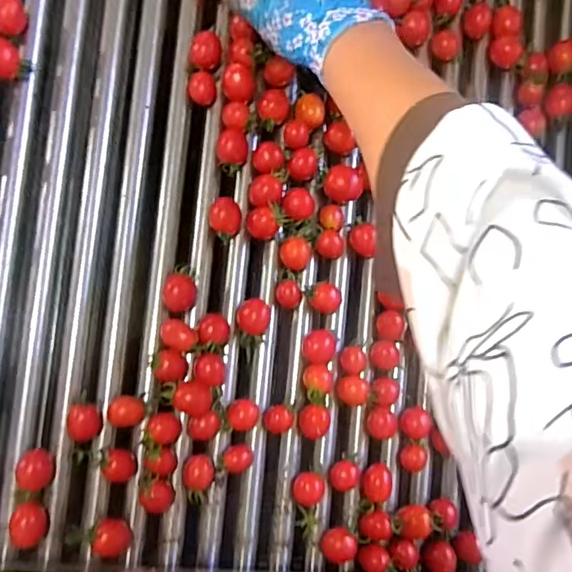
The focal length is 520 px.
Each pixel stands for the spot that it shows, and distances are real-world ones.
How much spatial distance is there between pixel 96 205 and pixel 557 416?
0.38 metres

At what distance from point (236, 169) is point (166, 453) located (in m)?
0.25

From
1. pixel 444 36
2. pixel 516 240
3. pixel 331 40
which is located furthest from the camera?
pixel 444 36

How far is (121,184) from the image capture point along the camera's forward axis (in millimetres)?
451

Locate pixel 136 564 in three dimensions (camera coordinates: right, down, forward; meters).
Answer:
(-0.121, 0.226, 0.391)

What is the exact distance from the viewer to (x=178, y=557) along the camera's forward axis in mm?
400

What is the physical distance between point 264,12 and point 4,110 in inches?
8.74

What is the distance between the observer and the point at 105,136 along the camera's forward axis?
1.493ft

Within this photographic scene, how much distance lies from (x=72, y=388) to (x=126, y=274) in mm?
105

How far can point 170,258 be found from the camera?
44.8 cm

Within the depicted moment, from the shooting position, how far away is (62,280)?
1.396 ft

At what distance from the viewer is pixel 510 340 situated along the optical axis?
0.727 ft

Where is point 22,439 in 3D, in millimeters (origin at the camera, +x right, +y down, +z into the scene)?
(-208, 121, 388)

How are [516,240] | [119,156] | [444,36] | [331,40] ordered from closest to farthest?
[516,240] → [331,40] → [119,156] → [444,36]

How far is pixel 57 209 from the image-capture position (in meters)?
0.44

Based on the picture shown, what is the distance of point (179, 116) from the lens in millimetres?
470

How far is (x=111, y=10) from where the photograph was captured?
47.5cm

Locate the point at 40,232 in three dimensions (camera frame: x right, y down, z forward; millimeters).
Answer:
(-203, -41, 429)

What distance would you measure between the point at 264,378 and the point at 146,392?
102 mm

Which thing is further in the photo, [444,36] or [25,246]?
[444,36]

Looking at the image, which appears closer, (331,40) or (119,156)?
(331,40)

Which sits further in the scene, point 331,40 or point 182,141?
point 182,141

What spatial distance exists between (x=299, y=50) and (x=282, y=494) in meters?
0.36
